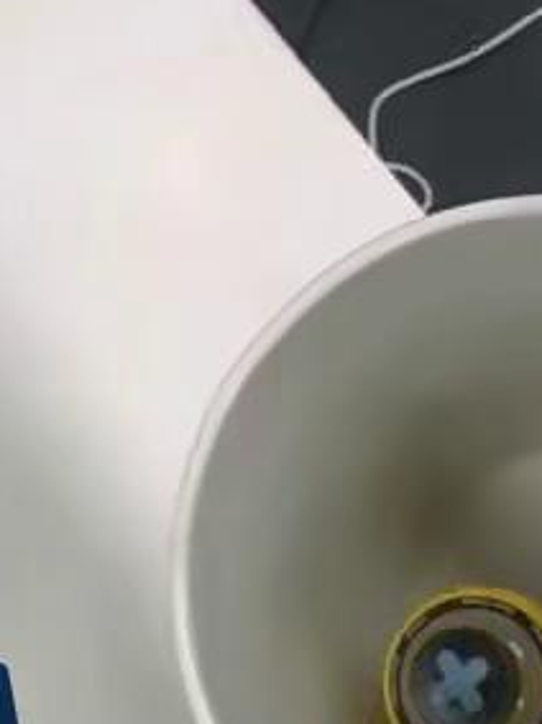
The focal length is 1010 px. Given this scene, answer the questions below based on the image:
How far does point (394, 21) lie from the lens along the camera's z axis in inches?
59.68

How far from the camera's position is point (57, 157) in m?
0.65

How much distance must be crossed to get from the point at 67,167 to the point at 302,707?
1.355 feet

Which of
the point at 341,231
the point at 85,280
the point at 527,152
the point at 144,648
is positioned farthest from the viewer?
the point at 527,152

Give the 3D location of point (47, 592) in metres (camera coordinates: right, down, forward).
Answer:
(-0.120, 0.125, 0.560)

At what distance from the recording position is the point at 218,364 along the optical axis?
1.874 feet

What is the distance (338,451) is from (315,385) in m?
0.05

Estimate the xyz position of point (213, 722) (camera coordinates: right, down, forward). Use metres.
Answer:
(-0.016, 0.099, 0.276)

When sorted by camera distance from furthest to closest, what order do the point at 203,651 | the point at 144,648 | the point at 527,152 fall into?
the point at 527,152 > the point at 144,648 > the point at 203,651

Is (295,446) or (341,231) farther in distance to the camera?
(341,231)

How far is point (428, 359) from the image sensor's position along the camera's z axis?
369 mm

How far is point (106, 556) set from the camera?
0.56 m

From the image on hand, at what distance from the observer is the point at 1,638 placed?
560mm

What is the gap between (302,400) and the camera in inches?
13.16

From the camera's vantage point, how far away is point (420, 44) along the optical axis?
1.49m

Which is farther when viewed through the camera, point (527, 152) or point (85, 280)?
point (527, 152)

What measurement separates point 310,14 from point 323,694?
1.38 m

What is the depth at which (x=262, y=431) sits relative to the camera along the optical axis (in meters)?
0.32

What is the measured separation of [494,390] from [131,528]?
0.23 m

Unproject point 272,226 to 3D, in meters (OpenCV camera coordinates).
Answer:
(0.002, -0.078, 0.587)

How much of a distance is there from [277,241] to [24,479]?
196 mm

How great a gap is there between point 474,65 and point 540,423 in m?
1.10

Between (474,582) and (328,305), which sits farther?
(474,582)
